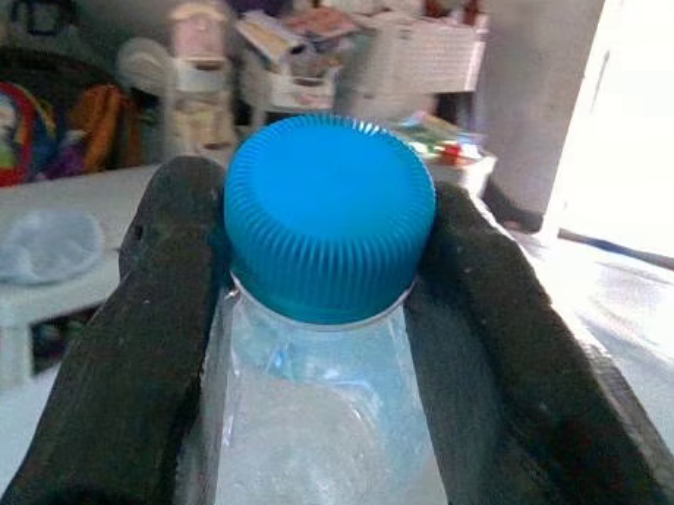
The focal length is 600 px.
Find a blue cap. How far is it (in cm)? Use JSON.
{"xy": [330, 201], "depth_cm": 8.0}
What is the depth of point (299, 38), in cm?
150.2
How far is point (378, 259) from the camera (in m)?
0.076
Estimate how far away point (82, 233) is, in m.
1.063
